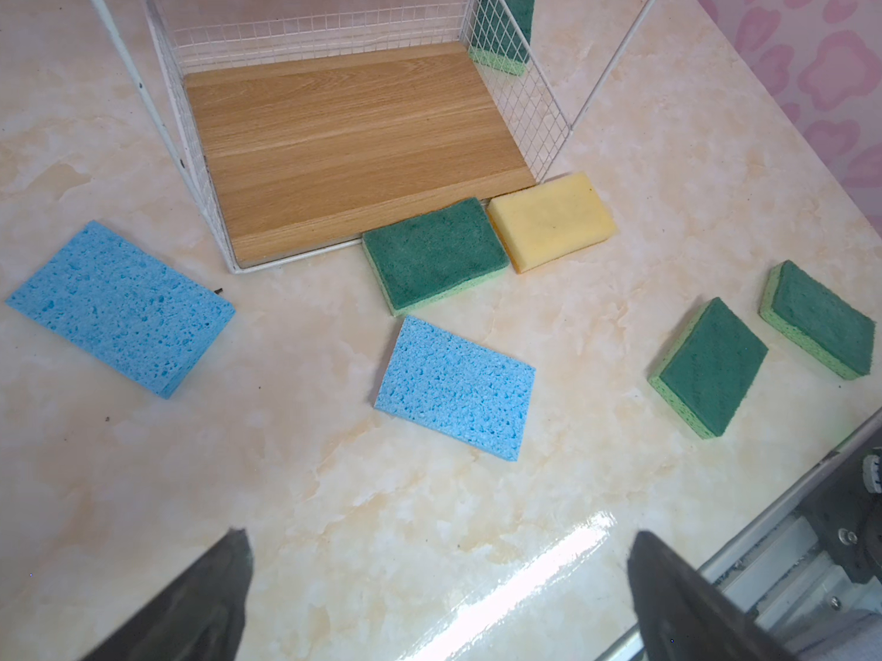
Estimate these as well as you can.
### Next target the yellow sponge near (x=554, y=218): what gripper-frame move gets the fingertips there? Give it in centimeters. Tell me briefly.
11.2 cm to the right, 0.4 cm up and 32.3 cm forward.

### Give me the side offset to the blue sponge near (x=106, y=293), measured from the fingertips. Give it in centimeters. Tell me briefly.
23.7 cm to the left.

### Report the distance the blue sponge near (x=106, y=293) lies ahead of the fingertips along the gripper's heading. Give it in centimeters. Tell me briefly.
19.8 cm along the approach axis.

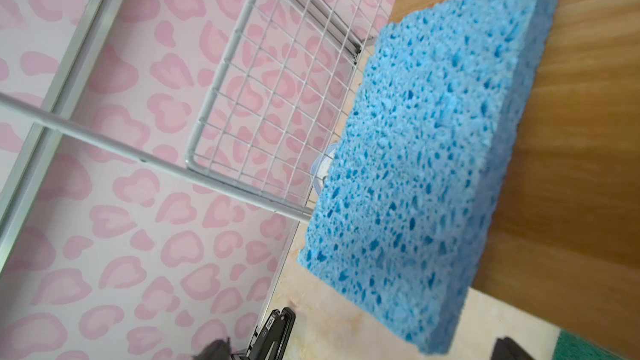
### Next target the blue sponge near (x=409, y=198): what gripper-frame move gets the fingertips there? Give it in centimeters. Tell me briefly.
1.7 cm to the right, 4.0 cm up and 2.8 cm forward.

